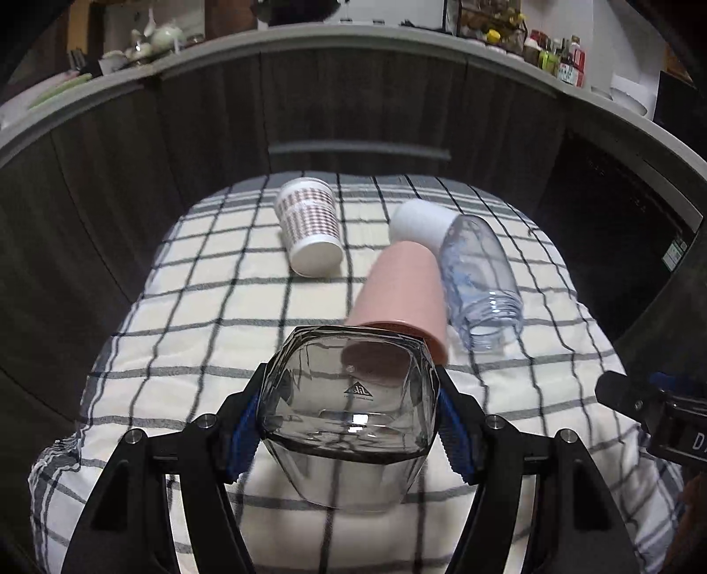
<question>Could you figure out which of point [290, 390] and point [235, 335] is farther away?</question>
<answer>The more distant is point [235, 335].</answer>
<question>Could you figure out which of point [497, 211] and point [456, 405] is farther away?</question>
<answer>The more distant is point [497, 211].</answer>
<question>Could you figure out which of point [271, 412] and point [430, 195] is farther away?</question>
<answer>The more distant is point [430, 195].</answer>
<question>Find the distance between point [212, 278] and point [430, 195].</question>
<answer>Just about 34.5 cm.</answer>
<question>What's the distance to point [212, 278] from the camera position?</question>
<answer>Approximately 27.0 cm.</answer>
<question>Measure the straight-line distance from point [290, 390] to point [456, 405].</question>
<answer>About 5.7 cm.</answer>
